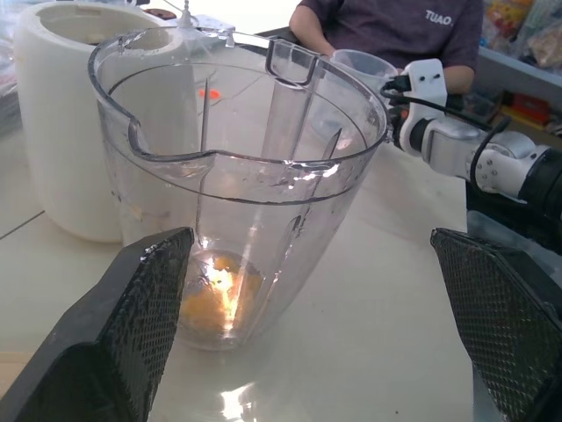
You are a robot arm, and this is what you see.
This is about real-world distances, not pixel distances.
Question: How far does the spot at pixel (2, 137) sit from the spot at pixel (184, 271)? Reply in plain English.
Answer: The direct distance between the spot at pixel (184, 271) and the spot at pixel (2, 137) works out to 374 mm.

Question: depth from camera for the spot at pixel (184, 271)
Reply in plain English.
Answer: From the look of it, the spot at pixel (184, 271) is 91 mm from the camera.

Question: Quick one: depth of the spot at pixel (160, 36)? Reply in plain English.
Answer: The camera is separated from the spot at pixel (160, 36) by 169 mm.

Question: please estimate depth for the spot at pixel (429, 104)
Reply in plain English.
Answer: The distance from the camera to the spot at pixel (429, 104) is 390 mm.

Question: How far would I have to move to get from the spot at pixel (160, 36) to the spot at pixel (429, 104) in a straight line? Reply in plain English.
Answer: The direct distance between the spot at pixel (160, 36) and the spot at pixel (429, 104) works out to 321 mm.

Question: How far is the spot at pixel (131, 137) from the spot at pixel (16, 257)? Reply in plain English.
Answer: A straight line from the spot at pixel (131, 137) to the spot at pixel (16, 257) would be 230 mm long.

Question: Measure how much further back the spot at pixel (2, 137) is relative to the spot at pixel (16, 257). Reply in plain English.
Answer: The range offset of the spot at pixel (2, 137) beyond the spot at pixel (16, 257) is 87 mm.

